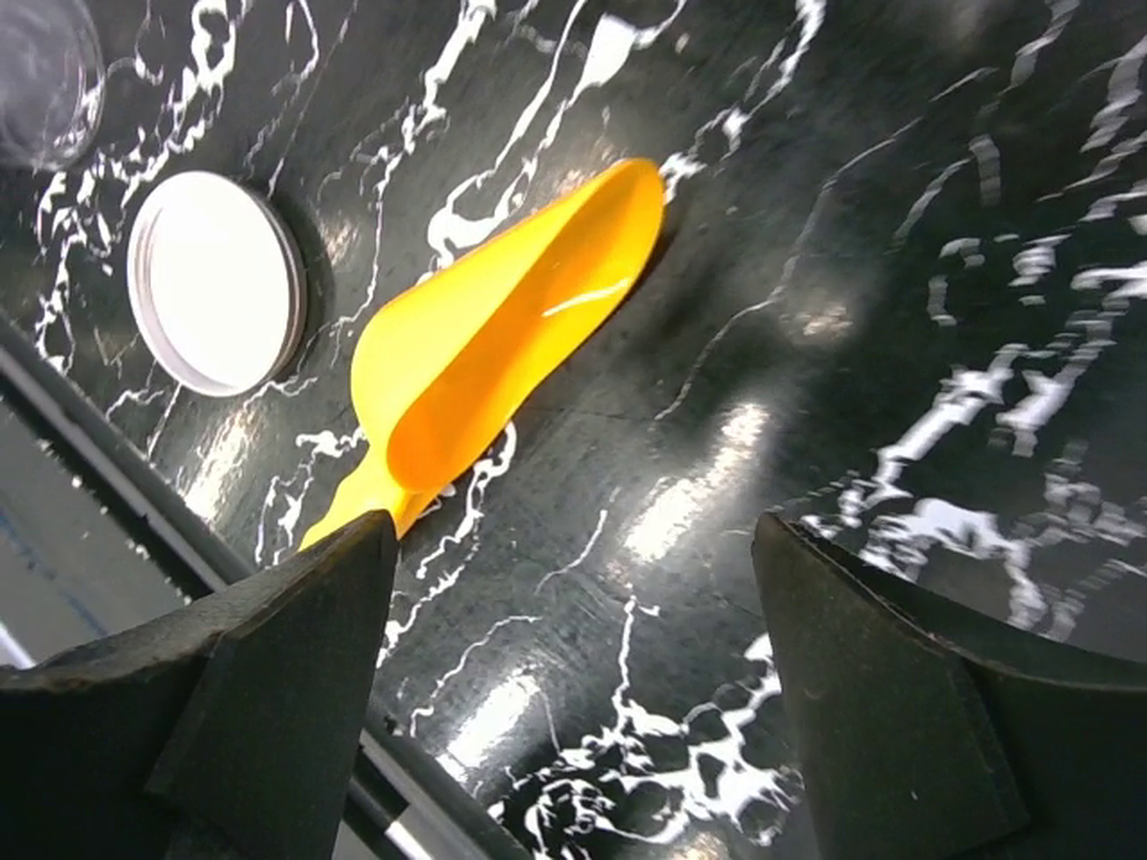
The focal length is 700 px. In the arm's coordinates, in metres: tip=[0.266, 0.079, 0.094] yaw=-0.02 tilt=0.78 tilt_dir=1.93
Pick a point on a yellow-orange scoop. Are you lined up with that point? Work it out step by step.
Yellow-orange scoop: pixel (452, 357)
Going straight down, the gripper lands at: (666, 458)
Gap right in the picture: about -0.041 m
Gap up in the picture: about 0.035 m
Picture right, in the arm's axes = (cos(yaw), sin(yaw)) = (cos(-0.02), sin(-0.02)) = (1.000, -0.020)
Picture up, in the arm's axes = (-sin(yaw), cos(yaw)) = (0.020, 1.000)
Move = gap right * picture right + gap up * picture up = -0.041 * (1.000, -0.020) + 0.035 * (0.020, 1.000) = (-0.040, 0.036) m
New position = tip + move = (0.266, 0.079) + (-0.040, 0.036) = (0.226, 0.115) m
Length of the move = sqrt((-0.040)^2 + 0.036^2) = 0.054 m
Lined up (within 0.02 m)? 0.054 >= 0.02, so no
